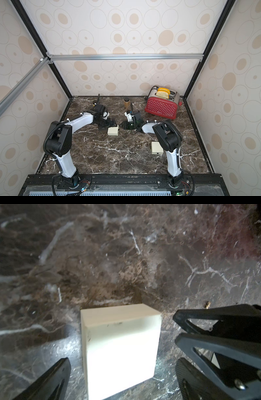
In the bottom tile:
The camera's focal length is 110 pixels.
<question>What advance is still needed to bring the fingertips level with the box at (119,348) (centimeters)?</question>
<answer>~1.0 centimetres</answer>
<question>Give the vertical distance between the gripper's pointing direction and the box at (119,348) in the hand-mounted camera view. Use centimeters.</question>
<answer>up: 0.6 centimetres</answer>
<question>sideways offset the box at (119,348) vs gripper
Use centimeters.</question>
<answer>left: 0.2 centimetres</answer>
